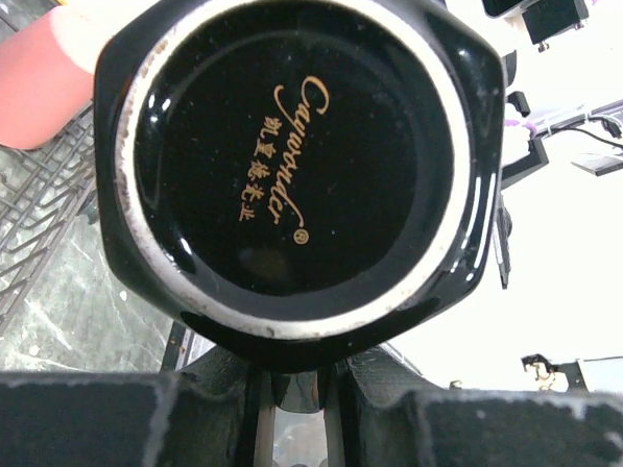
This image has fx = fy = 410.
<question>Give the range difference of pixel x=62, y=97 relative to pixel x=456, y=229. [meters] Just the number.</question>
<answer>0.275</answer>
<question>How far off is pixel x=456, y=229 from pixel x=278, y=126 in meters? Just the number.</question>
<answer>0.036</answer>
<question>Pixel x=278, y=126 is it farther from camera than pixel x=71, y=128? Reply YES or NO.</question>
<answer>NO.</answer>
<question>How far off is pixel x=416, y=301 from pixel x=204, y=74 in meters? Just the number.</question>
<answer>0.054</answer>
<question>How long would a straight line from pixel x=71, y=128 to pixel x=62, y=97 be in meters? Just the number.</question>
<answer>0.117</answer>
<question>Is pixel x=355, y=220 less than 0.05 metres away from where the picture was taken? Reply YES or NO.</question>
<answer>NO.</answer>
<question>How far away does pixel x=204, y=74 sit from the point where this was shot in meters? Just the number.</question>
<answer>0.070</answer>
<question>i need the depth for pixel x=416, y=301
[meters] Just the number.</question>
<answer>0.070</answer>
